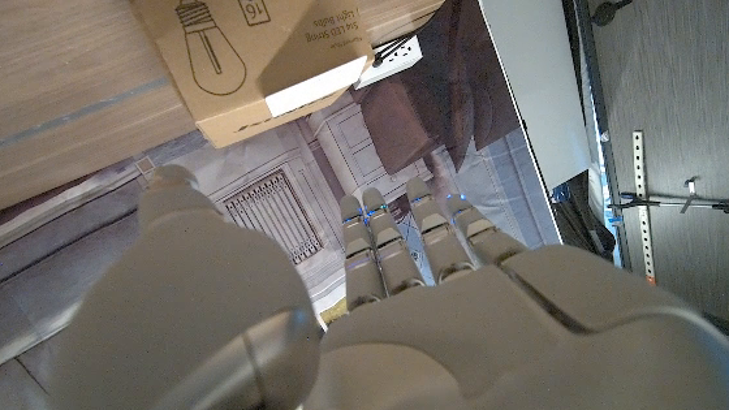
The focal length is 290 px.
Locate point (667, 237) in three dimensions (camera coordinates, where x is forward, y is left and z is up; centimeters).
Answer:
(140.2, -149.2, -14.8)

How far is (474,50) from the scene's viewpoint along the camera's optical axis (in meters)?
0.669

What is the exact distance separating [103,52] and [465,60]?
64.9cm

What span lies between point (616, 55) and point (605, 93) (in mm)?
171

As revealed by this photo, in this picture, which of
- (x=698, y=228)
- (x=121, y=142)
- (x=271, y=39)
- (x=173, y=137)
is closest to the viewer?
(x=271, y=39)

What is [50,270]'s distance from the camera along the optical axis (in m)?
0.559

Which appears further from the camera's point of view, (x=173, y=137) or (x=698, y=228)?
(x=698, y=228)

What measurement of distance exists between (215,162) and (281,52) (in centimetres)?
45.4

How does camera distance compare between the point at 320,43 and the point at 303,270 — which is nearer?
the point at 320,43

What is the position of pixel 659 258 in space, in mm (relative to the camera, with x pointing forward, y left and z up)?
(1474, -1531, -255)

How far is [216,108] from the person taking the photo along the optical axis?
8.32 inches

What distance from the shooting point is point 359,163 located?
2.158 feet

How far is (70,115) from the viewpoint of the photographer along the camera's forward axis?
1.061 ft

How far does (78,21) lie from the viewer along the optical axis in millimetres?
206

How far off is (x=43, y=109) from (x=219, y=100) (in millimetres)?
226

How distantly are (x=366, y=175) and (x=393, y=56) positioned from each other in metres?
0.230

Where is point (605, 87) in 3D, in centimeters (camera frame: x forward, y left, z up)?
(142.3, -119.1, 53.0)

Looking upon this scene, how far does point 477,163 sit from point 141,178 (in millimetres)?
734

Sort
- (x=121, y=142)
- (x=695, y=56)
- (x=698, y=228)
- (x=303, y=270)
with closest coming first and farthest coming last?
(x=121, y=142) < (x=303, y=270) < (x=695, y=56) < (x=698, y=228)

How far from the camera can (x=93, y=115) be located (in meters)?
0.345

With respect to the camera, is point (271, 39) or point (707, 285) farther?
point (707, 285)

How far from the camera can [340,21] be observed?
0.242 meters

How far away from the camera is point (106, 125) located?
38.8 cm
